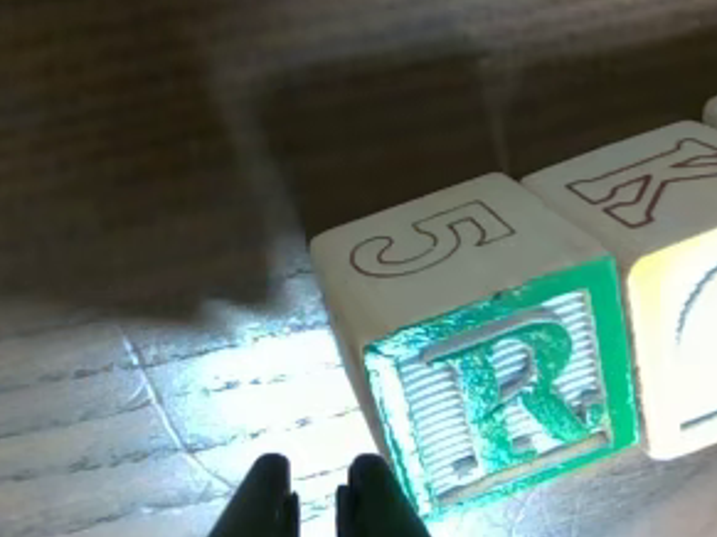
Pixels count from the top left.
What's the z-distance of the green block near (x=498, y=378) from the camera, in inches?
3.5 inches.
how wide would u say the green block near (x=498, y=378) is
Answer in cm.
2.9 centimeters.
